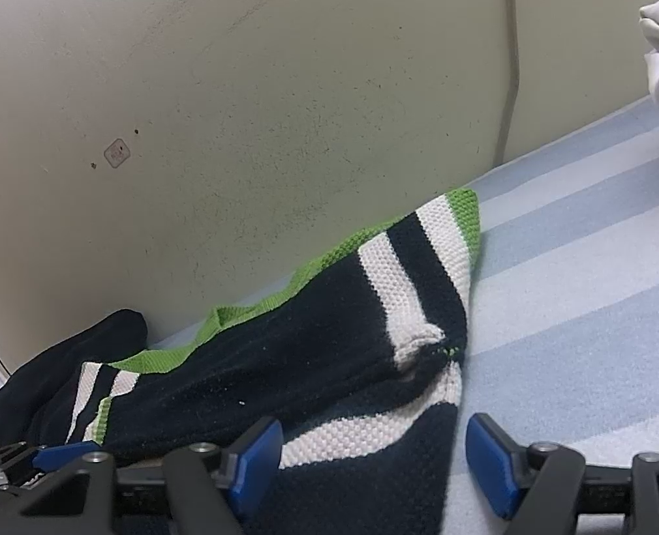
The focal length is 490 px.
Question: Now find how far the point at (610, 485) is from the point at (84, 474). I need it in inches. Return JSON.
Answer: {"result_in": 4.3}

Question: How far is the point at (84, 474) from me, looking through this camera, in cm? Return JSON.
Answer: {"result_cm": 8.4}

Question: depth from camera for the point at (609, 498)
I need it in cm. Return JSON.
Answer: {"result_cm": 8.2}

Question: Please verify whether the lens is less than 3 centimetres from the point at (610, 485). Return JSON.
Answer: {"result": false}

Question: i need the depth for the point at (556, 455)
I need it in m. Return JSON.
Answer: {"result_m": 0.091}

